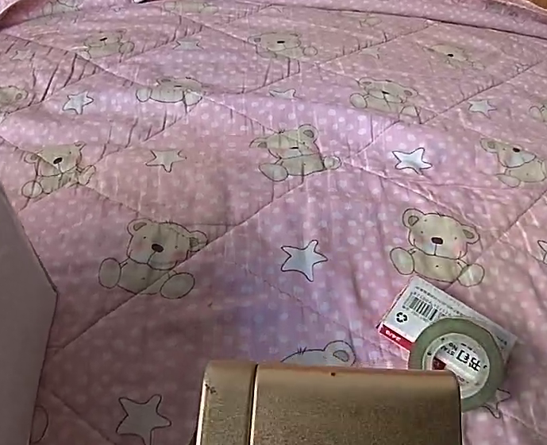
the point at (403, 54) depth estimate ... 476 millimetres
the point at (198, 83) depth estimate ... 423 millimetres
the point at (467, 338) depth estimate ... 218 millimetres
